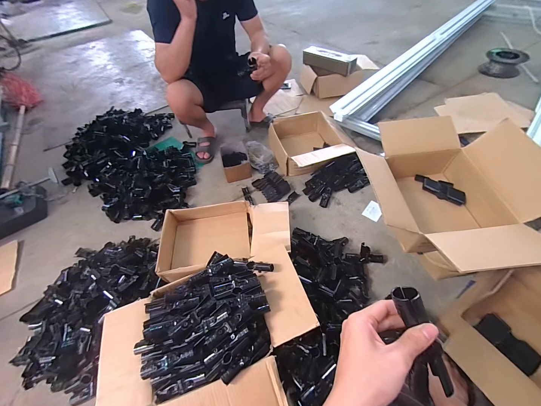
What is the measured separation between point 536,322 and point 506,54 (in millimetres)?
1747

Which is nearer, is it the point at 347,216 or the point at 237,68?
the point at 347,216

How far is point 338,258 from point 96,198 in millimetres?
1206

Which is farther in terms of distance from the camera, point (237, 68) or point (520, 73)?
point (520, 73)

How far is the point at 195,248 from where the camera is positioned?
916mm

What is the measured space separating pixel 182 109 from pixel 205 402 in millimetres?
1010

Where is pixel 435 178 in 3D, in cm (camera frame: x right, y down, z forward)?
(63.3, -9.5, 87.8)

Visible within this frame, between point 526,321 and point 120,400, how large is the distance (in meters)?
1.12

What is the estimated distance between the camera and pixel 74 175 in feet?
4.16

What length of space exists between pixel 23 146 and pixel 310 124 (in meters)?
1.88

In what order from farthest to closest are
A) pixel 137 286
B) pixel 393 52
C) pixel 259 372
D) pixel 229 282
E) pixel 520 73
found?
pixel 393 52, pixel 520 73, pixel 137 286, pixel 229 282, pixel 259 372

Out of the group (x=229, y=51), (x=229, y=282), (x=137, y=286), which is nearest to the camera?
(x=229, y=282)

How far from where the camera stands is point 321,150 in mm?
1069

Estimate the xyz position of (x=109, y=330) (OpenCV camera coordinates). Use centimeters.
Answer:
(-45.0, 35.6, 64.1)

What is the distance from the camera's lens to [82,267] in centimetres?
89.2

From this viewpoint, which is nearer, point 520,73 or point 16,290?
point 16,290

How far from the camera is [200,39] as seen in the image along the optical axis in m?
1.11

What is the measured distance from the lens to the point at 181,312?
61.5 cm

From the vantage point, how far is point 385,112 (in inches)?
56.25

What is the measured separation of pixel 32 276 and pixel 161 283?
59.2 centimetres

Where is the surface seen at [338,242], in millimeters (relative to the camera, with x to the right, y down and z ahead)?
(252, 147, 847)

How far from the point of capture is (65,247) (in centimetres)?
102.3

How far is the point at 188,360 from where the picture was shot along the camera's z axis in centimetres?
56.3
